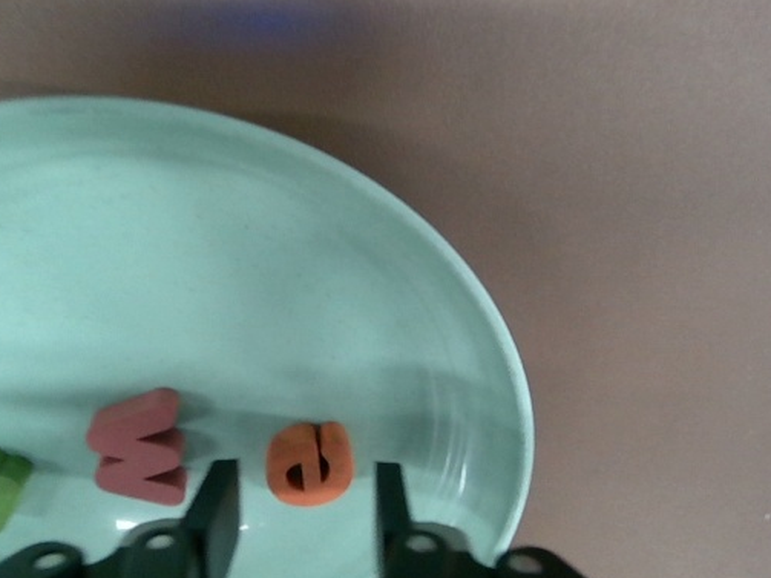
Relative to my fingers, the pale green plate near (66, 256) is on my left.
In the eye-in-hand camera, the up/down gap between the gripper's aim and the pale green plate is 7 centimetres up.
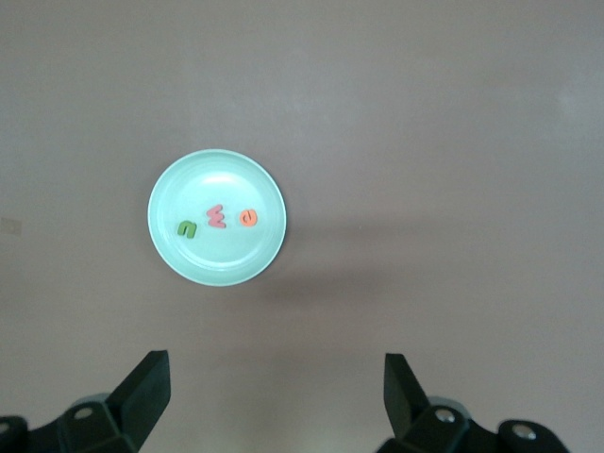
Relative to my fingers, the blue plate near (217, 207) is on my left.
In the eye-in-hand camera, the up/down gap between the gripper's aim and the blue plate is 5 centimetres up.
